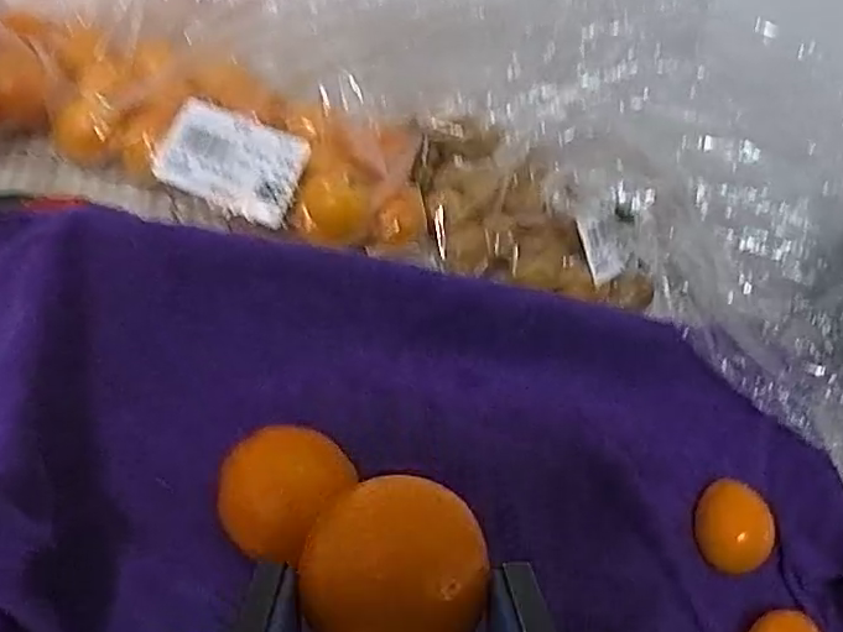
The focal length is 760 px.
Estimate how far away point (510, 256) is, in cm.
33.2
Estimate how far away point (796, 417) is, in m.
0.32
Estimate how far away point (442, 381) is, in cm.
29.1
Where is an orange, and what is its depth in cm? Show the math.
Pixel: (393, 562)
Endpoints: (298, 575), (488, 575)
Span in pixels = 488 − 298 = 190 px
Physical span ≈ 3.0 cm
Distance = focal length × physical span ÷ span in pixels = 760 × 3.0 ÷ 190 = 12.0 cm
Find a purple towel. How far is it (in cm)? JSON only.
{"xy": [125, 350], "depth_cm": 23.1}
